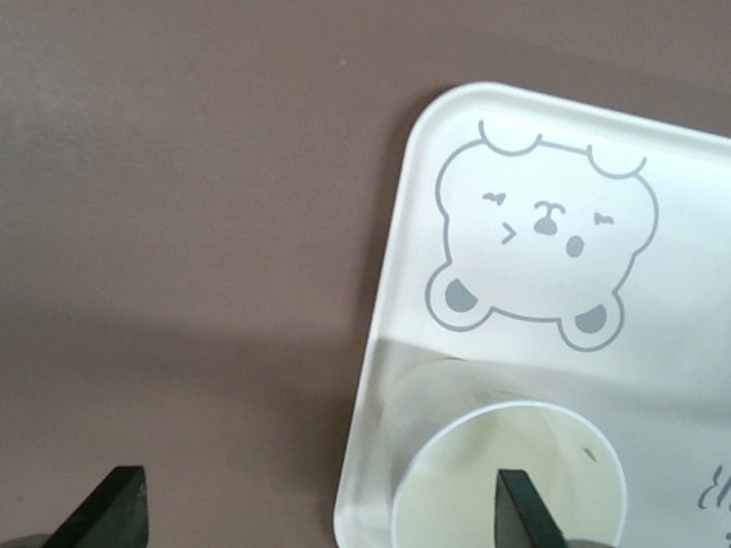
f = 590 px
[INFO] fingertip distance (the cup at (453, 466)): 11.5 cm
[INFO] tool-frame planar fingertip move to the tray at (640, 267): 13.8 cm to the right, then 5.8 cm up
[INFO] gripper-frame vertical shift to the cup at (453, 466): 3.0 cm down
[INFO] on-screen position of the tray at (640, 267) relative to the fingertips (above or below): above
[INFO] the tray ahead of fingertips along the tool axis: 10.9 cm
